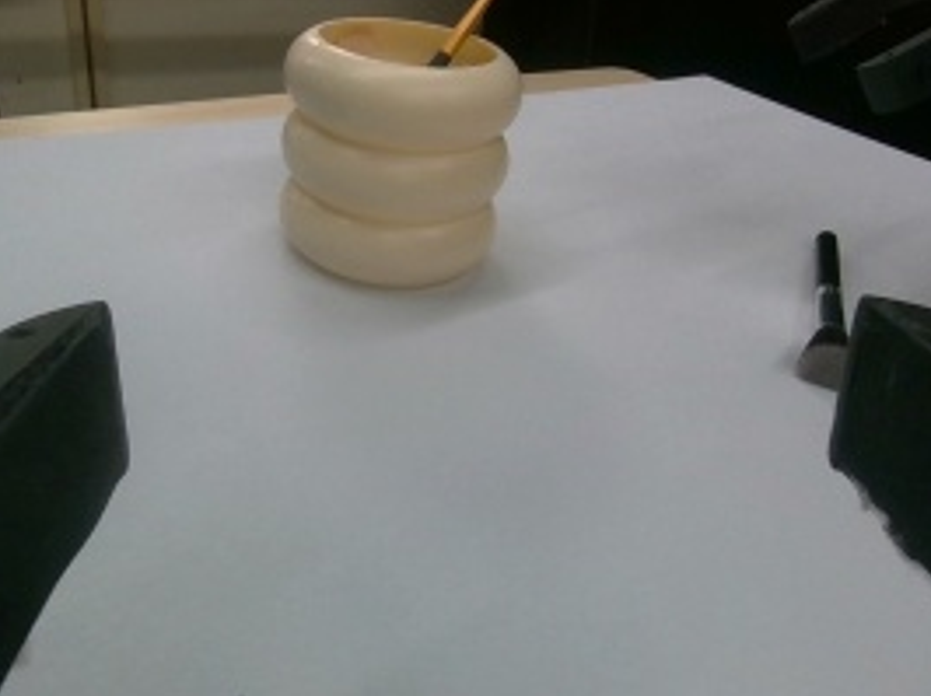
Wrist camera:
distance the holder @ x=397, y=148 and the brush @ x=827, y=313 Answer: ~21.2 cm.
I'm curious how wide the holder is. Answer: ~9.4 cm.
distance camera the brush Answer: ~34.5 cm.
